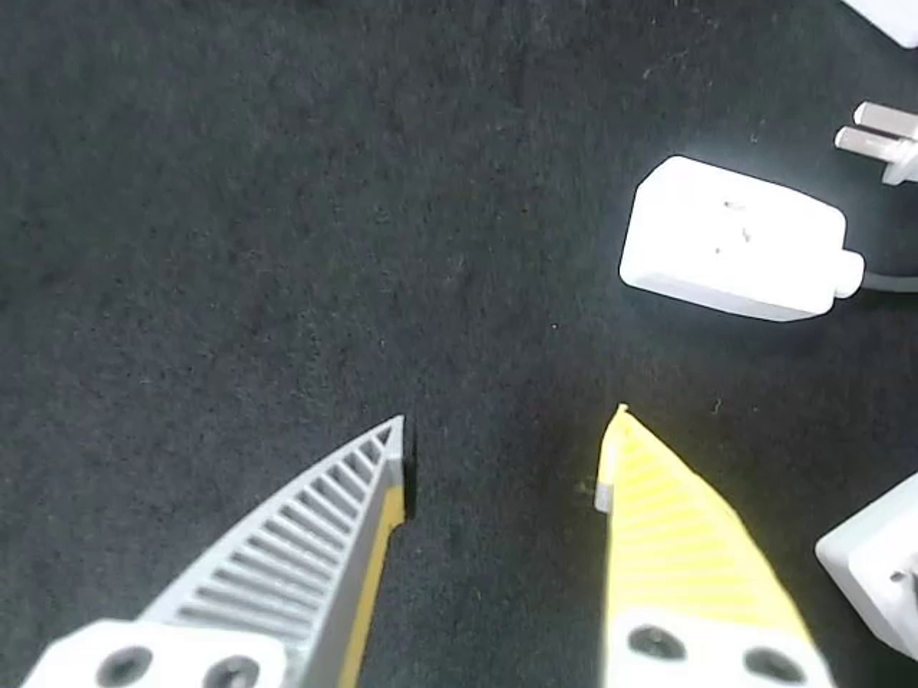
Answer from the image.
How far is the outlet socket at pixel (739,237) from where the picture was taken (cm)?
roughly 15 cm
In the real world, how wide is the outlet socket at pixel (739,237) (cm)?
roughly 3 cm
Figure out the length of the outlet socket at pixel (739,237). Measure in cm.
roughly 6 cm
